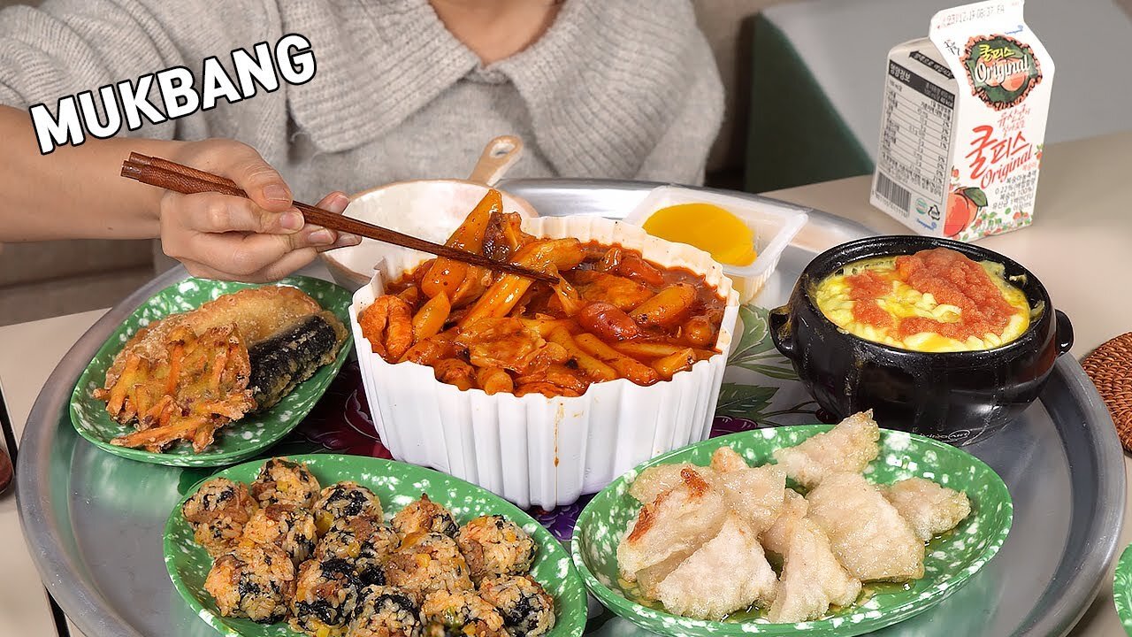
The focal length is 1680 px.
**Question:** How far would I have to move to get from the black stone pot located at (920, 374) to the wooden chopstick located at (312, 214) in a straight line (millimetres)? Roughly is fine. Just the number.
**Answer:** 307

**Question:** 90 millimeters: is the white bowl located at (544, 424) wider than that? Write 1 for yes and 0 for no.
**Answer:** 1

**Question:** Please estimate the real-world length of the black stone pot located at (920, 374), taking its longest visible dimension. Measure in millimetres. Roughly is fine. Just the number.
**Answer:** 138

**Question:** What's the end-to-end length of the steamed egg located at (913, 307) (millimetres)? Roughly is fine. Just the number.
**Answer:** 111

